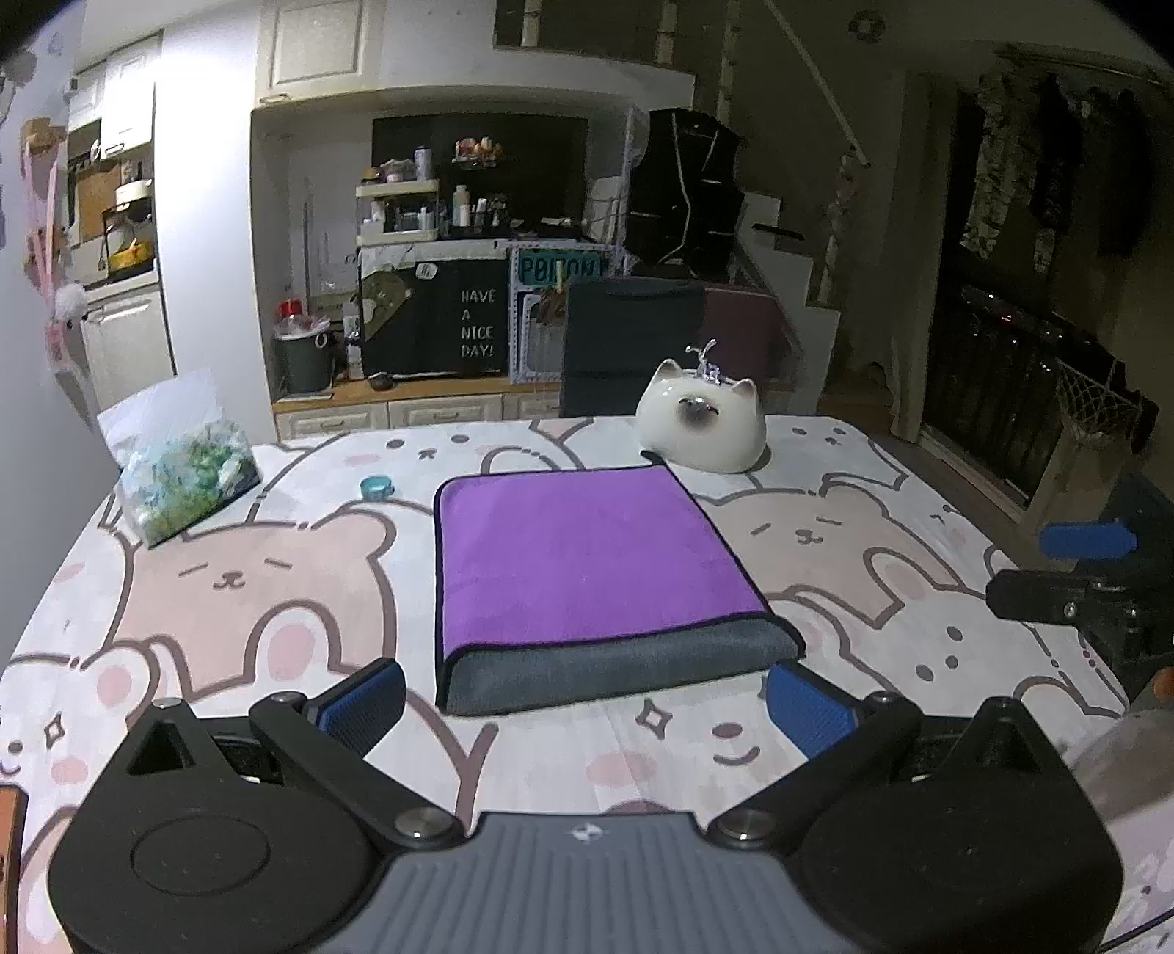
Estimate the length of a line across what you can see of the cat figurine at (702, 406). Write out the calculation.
Physical size ≈ 16.4 cm
Edge pixels: (637, 406), (760, 406)
Size in pixels = 760 - 637 = 123 px
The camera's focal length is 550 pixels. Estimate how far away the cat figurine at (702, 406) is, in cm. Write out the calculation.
Depth = focal length · physical size / size in pixels = 550 · 16.4 / 123 = 73.3 cm
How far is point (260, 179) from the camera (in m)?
1.515
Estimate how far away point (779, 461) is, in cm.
74.6
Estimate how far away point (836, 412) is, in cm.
273.5
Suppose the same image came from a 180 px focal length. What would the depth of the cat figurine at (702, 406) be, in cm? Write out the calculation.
Depth = focal length · physical size / size in pixels = 180 · 16.4 / 123 = 24.0 cm
